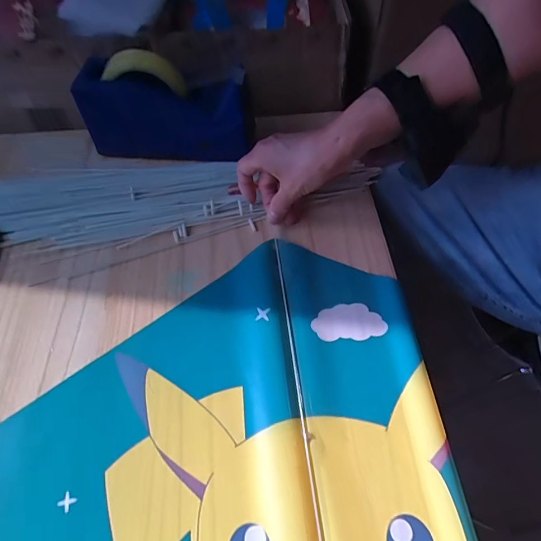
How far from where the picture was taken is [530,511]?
685 millimetres

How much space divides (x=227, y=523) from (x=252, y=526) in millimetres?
20

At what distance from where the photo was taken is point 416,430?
31.5 cm

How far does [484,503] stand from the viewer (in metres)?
0.712

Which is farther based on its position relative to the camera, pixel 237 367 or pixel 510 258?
pixel 510 258

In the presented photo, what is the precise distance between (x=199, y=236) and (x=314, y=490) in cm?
27.8

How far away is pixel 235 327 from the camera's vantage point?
370mm

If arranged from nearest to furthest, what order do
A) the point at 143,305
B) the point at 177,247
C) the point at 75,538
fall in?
1. the point at 75,538
2. the point at 143,305
3. the point at 177,247

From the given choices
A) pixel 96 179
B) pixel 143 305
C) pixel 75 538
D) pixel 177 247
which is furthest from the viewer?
pixel 96 179

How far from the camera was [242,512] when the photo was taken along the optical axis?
29.2 centimetres

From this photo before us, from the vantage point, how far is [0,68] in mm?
517

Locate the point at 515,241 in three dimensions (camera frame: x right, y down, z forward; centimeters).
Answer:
(26.7, -3.1, 41.6)

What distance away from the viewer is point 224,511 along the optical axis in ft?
0.959

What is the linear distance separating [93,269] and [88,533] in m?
0.245

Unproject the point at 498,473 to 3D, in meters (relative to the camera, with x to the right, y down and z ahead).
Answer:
(0.435, 0.388, 0.728)

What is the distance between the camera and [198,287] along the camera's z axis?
40.6cm

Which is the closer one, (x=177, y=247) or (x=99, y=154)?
(x=177, y=247)

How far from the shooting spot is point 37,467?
31.0cm

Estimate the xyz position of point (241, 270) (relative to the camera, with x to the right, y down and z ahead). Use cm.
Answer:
(-3.1, 0.0, 40.4)

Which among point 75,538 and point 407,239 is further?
point 407,239

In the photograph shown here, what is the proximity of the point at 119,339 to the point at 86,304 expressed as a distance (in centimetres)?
5.7

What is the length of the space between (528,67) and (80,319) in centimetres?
46.5

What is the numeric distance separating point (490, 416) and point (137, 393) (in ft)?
2.452
